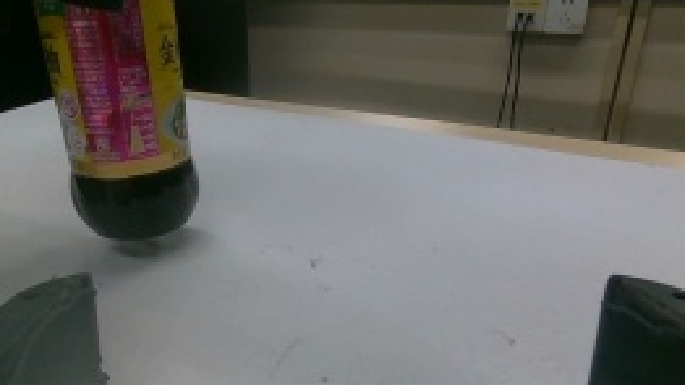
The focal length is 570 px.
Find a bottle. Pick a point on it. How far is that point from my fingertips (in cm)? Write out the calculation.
Where the fingertips would meet: pixel (336, 294), depth: about 11.2 cm
Bottle: pixel (111, 48), depth: about 24.6 cm
Ahead = object depth - fingertip depth = 24.6 - 11.2 = 13.4 cm
Right of the fingertips: about -8.7 cm
Down from the fingertips: about -9.9 cm
Total distance = sqrt(ahead^2 + right^2 + down^2) = sqrt(13.4^2 + (-8.7)^2 + (-9.9)^2) = 18.8 cm
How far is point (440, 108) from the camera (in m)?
1.577
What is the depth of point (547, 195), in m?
0.348
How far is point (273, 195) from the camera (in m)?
0.372
